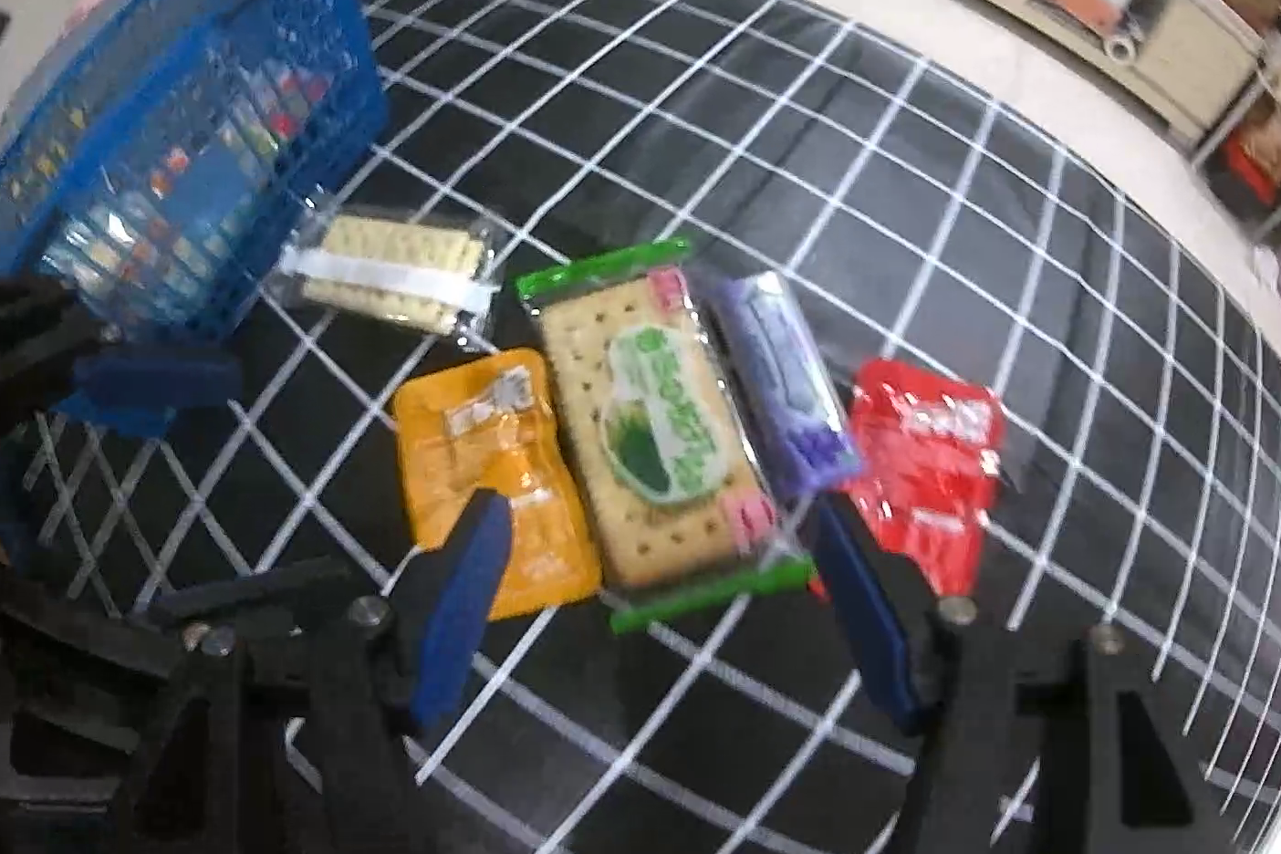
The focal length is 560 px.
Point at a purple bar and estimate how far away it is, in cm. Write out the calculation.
Location: (786, 392)
Endpoints: (740, 400), (826, 369)
Apparent size = √((826 − 740)² + (400 − 369)²) = 91 px
Physical size ≈ 3.1 cm
Distance = focal length × physical size ÷ apparent size = 560 × 3.1 ÷ 91 = 19.1 cm
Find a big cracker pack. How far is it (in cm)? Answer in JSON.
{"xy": [659, 418], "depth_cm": 18.2}
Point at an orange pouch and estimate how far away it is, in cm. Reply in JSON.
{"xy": [494, 464], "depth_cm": 18.5}
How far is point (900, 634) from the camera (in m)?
0.072
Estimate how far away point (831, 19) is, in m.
0.294
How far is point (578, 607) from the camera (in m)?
0.172
